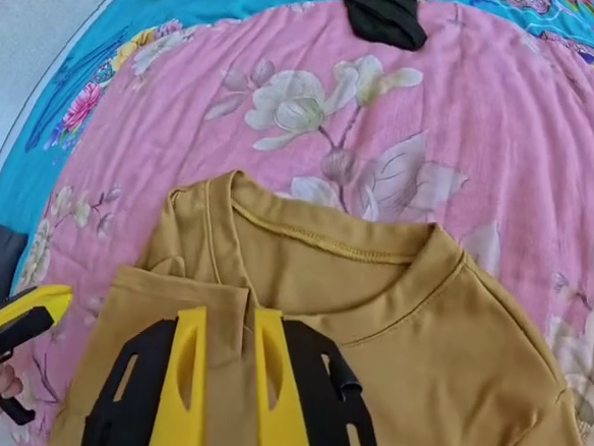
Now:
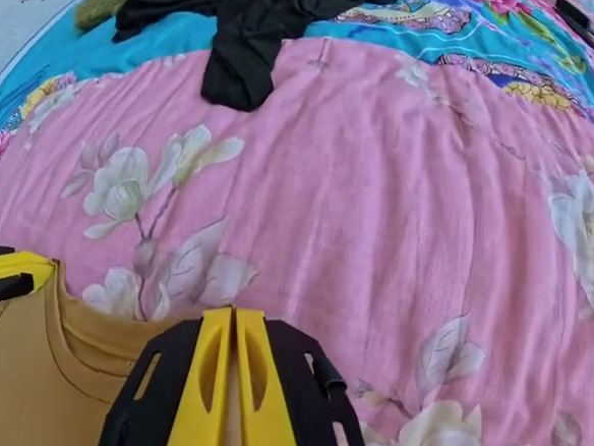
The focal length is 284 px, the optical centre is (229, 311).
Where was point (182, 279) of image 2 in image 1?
[390, 184]
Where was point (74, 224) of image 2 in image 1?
[235, 139]
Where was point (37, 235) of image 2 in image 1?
[176, 160]
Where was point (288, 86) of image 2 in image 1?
[440, 35]
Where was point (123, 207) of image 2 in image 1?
[300, 120]
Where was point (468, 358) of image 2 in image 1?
out of view
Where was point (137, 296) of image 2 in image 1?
[338, 201]
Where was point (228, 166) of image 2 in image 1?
[414, 90]
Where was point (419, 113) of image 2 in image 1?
[547, 74]
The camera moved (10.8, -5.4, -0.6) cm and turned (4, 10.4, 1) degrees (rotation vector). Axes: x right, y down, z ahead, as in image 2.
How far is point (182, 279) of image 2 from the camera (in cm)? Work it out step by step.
Match in image 1: (390, 184)
Lens distortion: too large to triangulate
Depth ≈ 19.2 cm
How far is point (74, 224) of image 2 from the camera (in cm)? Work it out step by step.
Match in image 1: (235, 139)
Lens distortion: too large to triangulate
Depth ≈ 24.0 cm
